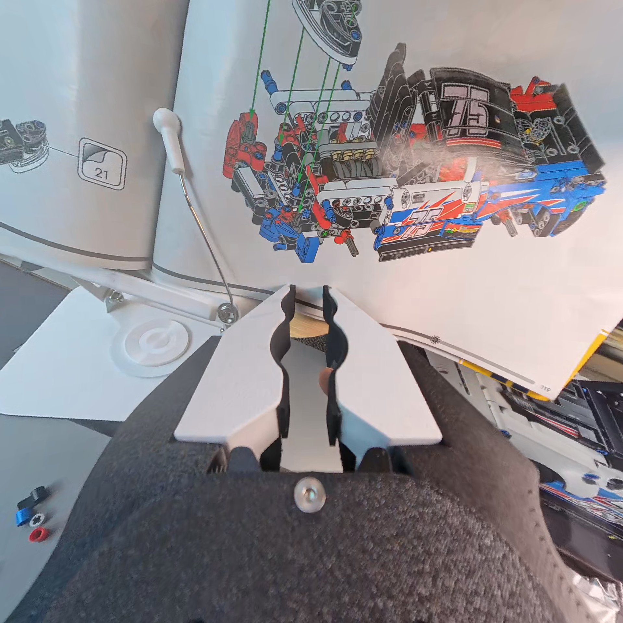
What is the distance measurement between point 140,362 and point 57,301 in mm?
137

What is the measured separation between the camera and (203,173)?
0.123 meters

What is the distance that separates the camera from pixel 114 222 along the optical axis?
0.402 feet

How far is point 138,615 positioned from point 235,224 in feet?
0.421

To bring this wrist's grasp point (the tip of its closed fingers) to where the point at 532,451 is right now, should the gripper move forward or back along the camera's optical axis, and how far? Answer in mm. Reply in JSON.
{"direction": "forward", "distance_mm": 65}

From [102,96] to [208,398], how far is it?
0.128 m

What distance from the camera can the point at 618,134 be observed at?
115 millimetres

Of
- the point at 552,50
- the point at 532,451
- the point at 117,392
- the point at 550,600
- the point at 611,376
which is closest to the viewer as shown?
the point at 550,600

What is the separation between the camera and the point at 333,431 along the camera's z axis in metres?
0.079

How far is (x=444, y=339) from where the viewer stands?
0.150m

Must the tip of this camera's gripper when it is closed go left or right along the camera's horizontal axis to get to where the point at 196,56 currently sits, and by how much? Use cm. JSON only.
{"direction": "left", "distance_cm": 4.8}

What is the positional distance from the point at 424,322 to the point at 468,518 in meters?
0.111

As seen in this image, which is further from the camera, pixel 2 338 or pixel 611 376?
pixel 2 338

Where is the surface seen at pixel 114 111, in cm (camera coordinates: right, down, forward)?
(-8.1, -8.2, 10.7)

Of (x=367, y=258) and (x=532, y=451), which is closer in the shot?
(x=367, y=258)

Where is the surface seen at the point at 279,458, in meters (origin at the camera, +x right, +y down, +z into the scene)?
(-0.031, 0.142, 0.251)

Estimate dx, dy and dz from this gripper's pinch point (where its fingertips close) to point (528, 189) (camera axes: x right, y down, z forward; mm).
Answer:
(104, -44, -28)

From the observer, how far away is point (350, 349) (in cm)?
9.0

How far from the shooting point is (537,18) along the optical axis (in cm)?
10.4

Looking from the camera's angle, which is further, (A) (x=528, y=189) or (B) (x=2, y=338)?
(B) (x=2, y=338)

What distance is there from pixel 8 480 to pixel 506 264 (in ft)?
1.188

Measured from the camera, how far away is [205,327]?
0.319m

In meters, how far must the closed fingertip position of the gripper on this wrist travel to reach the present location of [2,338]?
0.322

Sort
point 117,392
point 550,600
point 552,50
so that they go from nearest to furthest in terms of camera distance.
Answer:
1. point 550,600
2. point 552,50
3. point 117,392

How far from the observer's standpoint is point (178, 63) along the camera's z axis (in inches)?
4.38

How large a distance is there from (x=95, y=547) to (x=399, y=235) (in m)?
0.144

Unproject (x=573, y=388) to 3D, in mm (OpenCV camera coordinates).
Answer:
(179, 52, 178)
